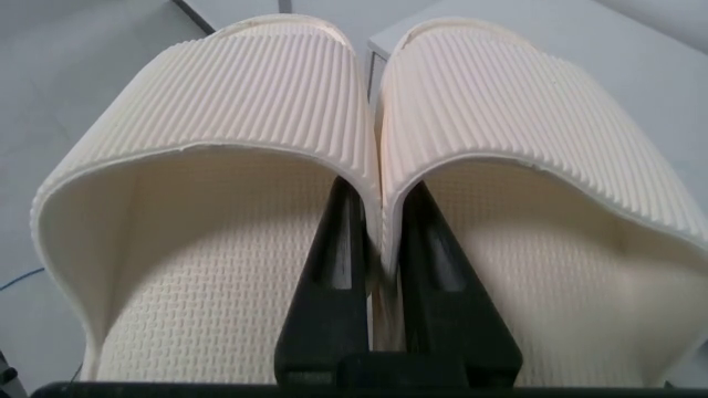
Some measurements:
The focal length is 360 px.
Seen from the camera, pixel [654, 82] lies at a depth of 45.4 cm.
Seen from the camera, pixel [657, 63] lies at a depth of 44.9 cm.
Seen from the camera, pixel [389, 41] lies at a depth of 45.7 cm.
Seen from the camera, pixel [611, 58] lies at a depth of 47.8 cm.
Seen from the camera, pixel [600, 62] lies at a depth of 47.4 cm.
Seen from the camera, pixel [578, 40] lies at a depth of 49.7 cm.
